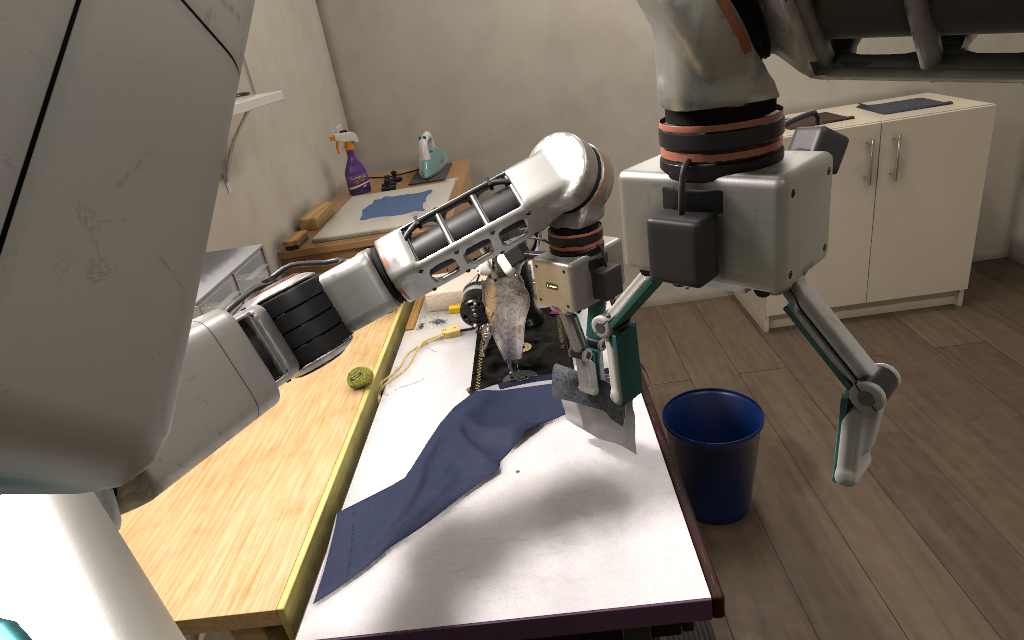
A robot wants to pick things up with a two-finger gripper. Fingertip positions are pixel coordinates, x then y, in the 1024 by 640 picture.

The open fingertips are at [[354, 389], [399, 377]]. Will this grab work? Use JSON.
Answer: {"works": false, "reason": "finger_hits_object"}

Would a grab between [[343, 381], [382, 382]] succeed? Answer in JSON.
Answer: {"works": true}

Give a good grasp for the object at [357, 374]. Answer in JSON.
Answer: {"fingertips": [[342, 389], [379, 377]]}

